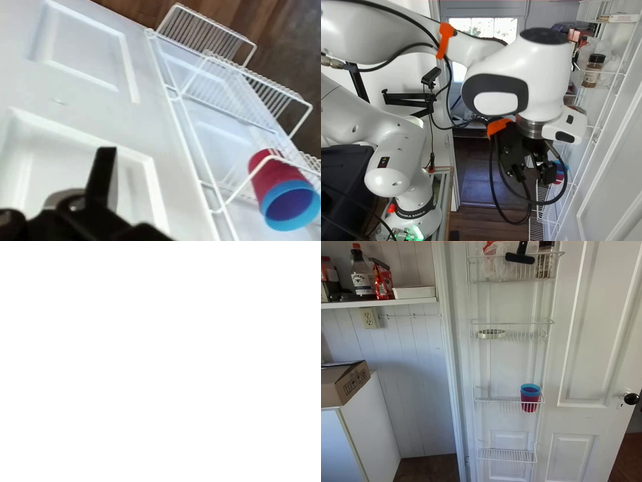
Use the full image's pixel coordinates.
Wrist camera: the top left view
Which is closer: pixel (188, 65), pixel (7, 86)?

Pixel (7, 86)

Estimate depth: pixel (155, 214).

Roughly 560 millimeters

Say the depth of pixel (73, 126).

Roughly 645 millimeters

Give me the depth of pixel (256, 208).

Roughly 703 millimeters

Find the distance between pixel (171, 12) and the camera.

Roughly 1296 millimeters

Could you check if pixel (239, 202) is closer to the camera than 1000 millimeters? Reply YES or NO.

YES

